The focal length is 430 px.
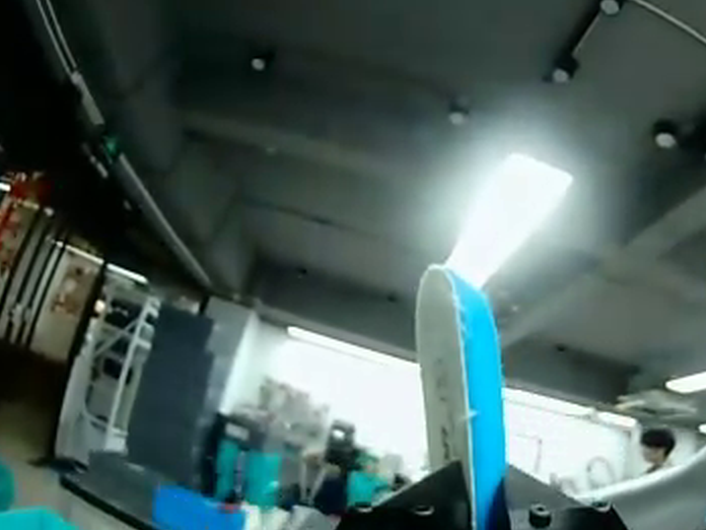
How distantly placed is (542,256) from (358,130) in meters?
1.553

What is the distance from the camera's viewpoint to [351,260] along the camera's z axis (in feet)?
12.479

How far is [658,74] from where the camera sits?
54.62 inches

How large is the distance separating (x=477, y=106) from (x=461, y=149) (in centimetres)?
33.2

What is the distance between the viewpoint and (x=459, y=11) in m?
1.604

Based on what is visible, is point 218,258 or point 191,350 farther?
point 218,258

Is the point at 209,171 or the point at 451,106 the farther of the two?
the point at 209,171

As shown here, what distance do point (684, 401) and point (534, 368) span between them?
1.795m

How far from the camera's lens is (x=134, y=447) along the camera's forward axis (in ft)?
4.898

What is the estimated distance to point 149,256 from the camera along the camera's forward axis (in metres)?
4.429

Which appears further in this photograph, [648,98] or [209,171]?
[209,171]

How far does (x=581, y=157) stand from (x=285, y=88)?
171.2 cm

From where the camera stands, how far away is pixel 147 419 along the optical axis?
1543mm

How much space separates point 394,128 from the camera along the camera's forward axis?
236.6 centimetres

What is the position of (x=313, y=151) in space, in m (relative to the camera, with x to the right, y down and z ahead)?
(-0.282, -0.728, 2.725)

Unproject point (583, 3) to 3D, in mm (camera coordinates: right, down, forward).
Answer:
(813, -1099, 1315)

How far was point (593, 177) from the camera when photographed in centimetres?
206.4
